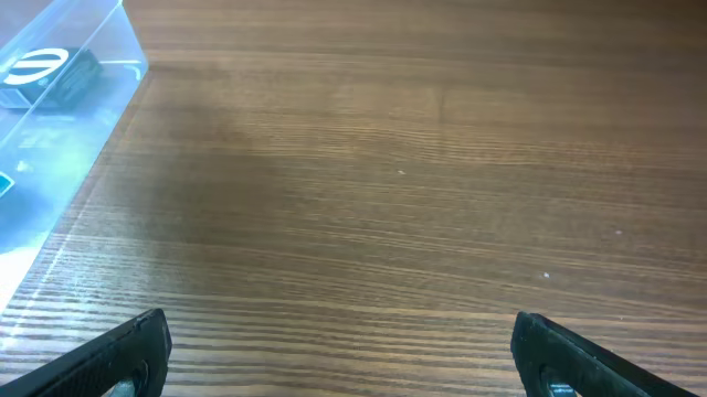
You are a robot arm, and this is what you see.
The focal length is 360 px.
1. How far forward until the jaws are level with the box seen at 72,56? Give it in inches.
Something like 7.8 in.
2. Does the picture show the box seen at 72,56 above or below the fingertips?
The box seen at 72,56 appears above the fingertips in the picture.
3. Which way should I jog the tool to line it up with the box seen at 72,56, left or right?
Pretty sure it's left.
